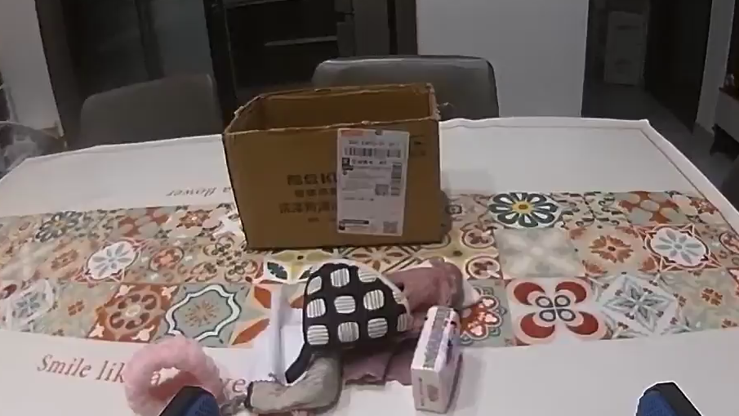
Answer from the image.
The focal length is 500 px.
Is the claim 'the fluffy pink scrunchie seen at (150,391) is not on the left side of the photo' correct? No
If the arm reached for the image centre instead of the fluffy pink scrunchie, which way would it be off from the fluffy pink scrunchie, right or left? Right
